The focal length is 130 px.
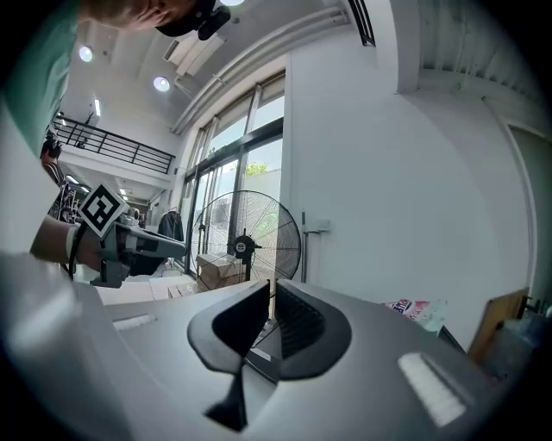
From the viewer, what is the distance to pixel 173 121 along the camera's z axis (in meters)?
3.272

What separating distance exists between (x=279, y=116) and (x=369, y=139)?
1.410 metres

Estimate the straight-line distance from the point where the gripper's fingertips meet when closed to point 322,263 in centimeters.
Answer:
84.3

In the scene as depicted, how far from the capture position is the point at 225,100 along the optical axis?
2.567 metres

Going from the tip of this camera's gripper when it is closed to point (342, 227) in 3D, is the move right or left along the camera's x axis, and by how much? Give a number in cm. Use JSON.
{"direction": "right", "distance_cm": 46.5}

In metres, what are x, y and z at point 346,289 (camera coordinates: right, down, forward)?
(0.472, 0.475, 0.709)

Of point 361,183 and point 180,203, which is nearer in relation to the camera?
point 361,183

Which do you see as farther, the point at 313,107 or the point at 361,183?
the point at 313,107

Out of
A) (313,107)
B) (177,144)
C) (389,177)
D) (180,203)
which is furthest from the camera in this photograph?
(177,144)

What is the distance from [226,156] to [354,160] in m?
2.054

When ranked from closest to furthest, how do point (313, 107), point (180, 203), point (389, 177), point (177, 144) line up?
1. point (389, 177)
2. point (313, 107)
3. point (180, 203)
4. point (177, 144)

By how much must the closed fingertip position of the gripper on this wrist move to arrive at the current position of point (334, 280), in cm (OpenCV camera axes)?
(41.1, 37.1, 65.7)

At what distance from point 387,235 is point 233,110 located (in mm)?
3664

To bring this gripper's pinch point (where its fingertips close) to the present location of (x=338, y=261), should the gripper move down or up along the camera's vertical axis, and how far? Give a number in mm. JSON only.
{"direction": "down", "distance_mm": 243}

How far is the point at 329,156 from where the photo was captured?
90.0 cm

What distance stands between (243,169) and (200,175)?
4.786ft

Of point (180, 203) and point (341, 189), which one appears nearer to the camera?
point (341, 189)

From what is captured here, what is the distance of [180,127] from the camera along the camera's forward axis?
132.45 inches

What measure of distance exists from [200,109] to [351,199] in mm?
4548

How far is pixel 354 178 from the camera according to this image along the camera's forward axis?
0.785 metres

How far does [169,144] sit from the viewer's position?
3.435 m

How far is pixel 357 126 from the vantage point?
795 mm

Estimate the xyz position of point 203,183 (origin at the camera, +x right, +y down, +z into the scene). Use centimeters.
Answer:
(-145.0, -68.1, 252.1)

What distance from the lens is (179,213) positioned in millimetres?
3061

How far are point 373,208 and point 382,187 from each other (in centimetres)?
15.7

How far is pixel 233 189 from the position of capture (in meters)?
1.897

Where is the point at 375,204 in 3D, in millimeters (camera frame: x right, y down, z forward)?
(645, -73, 695)
